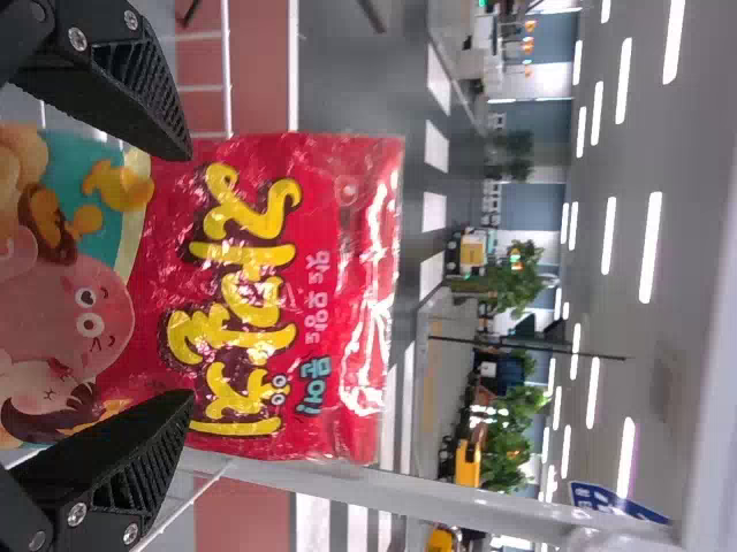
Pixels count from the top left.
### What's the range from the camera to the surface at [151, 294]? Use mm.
Around 190 millimeters.

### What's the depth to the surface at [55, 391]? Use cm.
Around 18.7 centimeters.

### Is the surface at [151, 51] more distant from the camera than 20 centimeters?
No.

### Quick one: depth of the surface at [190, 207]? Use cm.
Around 19.4 centimeters.

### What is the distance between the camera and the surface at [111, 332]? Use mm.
Around 187 millimeters.

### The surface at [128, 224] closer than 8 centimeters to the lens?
No.

